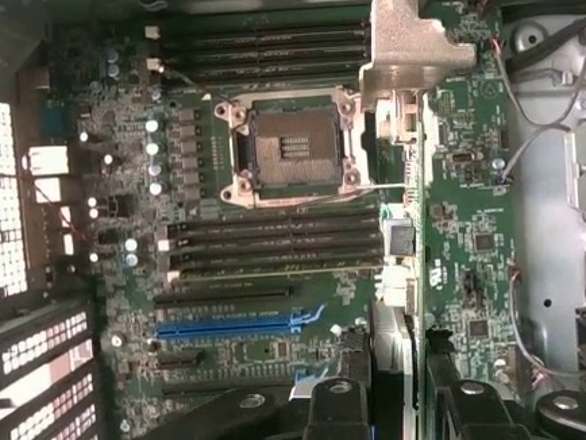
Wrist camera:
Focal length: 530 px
- How wide does the CPU socket measure? Answer in cm.
- 8.6 cm.
- how far away is the CPU socket from the camera in this shot
Answer in cm.
- 35.2 cm.
